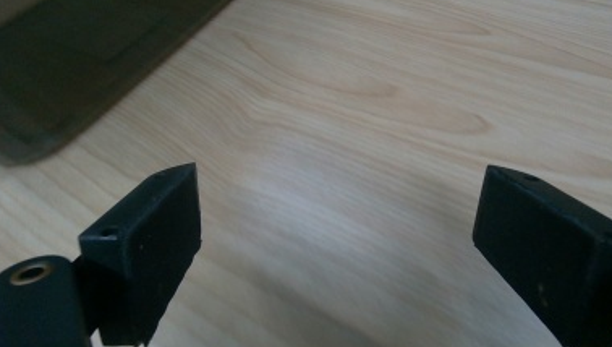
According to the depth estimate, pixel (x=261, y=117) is 16.1 centimetres from the camera.
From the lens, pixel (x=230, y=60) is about 18.5 centimetres away.
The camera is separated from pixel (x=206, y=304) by 11.7 centimetres.
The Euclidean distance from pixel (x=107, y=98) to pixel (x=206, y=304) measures 12.2 centimetres.
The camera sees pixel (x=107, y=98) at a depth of 17.7 centimetres.
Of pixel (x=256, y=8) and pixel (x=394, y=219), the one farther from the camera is pixel (x=256, y=8).
